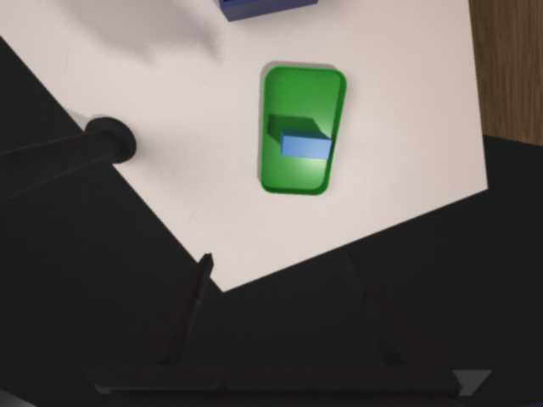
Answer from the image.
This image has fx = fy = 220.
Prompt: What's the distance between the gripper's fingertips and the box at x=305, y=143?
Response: That's about 273mm.

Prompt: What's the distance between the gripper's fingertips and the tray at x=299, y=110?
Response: That's about 364mm.

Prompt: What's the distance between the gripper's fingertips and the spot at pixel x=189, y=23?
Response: That's about 429mm.

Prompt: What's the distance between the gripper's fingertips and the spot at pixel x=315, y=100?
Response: That's about 371mm.

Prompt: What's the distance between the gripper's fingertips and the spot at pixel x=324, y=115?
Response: That's about 372mm.

